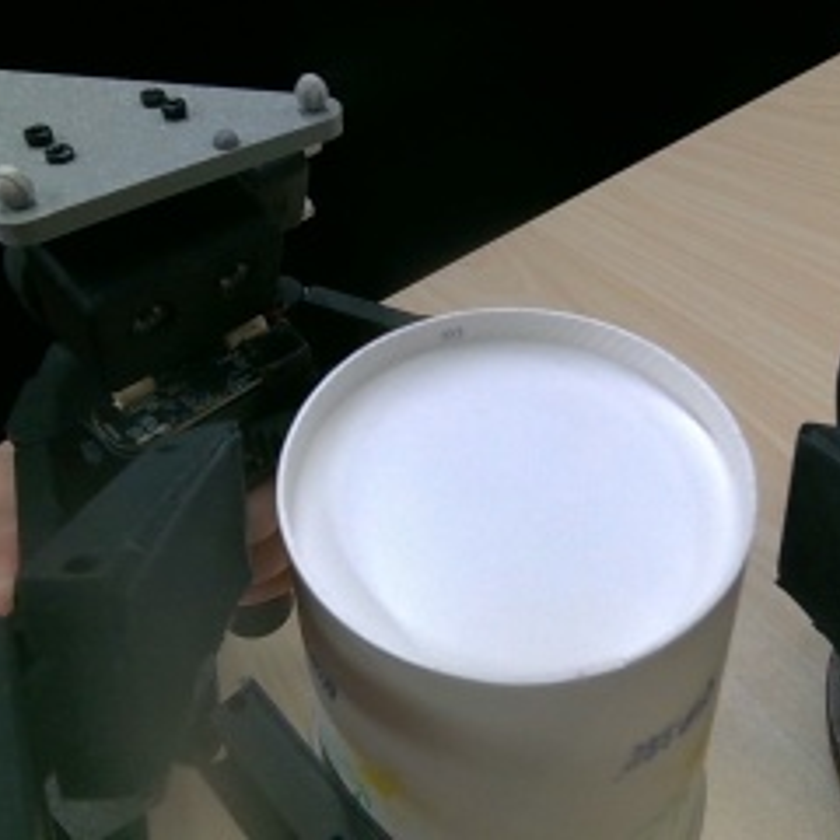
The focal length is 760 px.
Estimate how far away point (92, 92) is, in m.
0.136
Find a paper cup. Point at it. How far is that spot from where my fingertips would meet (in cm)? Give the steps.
Where the fingertips would meet: at (506, 463), depth ≈ 11.2 cm
Paper cup: at (516, 484), depth ≈ 8.4 cm
Ahead = object depth − fingertip depth = 8.4 − 11.2 = -2.8 cm
Right of the fingertips ≈ -0.1 cm
Down from the fingertips ≈ 0.1 cm
Distance = √(ahead² + right² + down²) = √((-2.8)² + (-0.1)² + 0.1²) = 2.8 cm
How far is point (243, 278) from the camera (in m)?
0.152
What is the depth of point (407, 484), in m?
0.085
